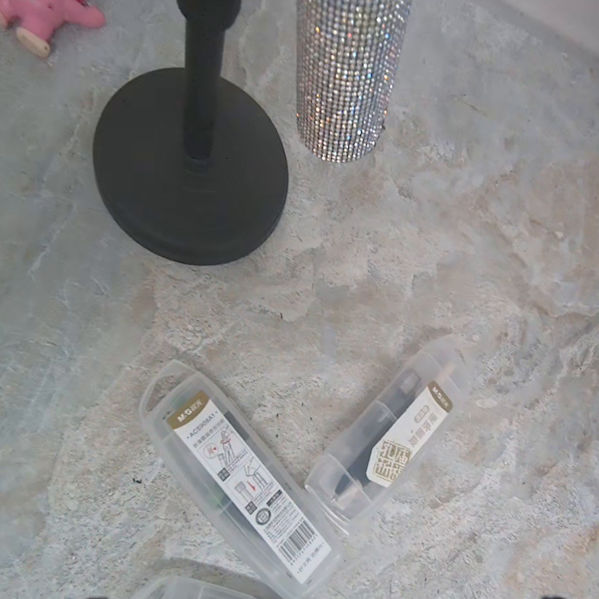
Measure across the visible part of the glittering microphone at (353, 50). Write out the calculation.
Physical size ≈ 3.8 cm
Opposite edges: (297, 50), (401, 50)
Size in pixels = 401 - 297 = 104 px
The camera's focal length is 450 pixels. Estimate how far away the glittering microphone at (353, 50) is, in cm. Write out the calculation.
Depth = focal length × physical size / size in pixels = 450 × 3.8 / 104 = 16.4 cm
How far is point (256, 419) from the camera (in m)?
0.263
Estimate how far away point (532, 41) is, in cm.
38.6
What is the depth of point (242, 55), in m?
0.297
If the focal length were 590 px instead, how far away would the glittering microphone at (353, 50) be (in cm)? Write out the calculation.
Depth = focal length × physical size / size in pixels = 590 × 3.8 / 104 = 21.6 cm
